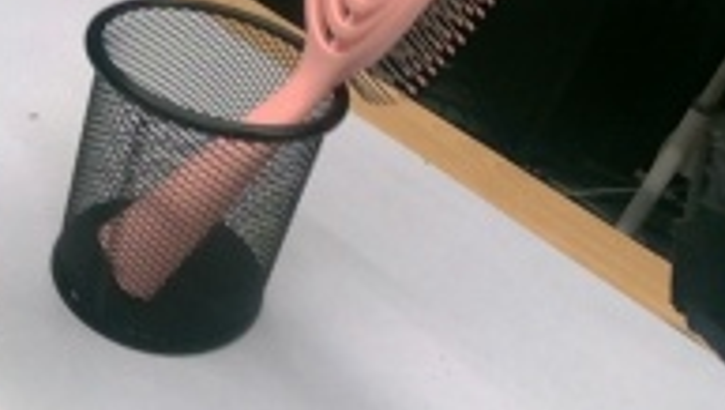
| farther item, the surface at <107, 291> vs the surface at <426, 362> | the surface at <426, 362> |
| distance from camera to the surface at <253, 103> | 12.4 inches |
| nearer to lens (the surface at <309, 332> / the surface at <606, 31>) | the surface at <309, 332> |
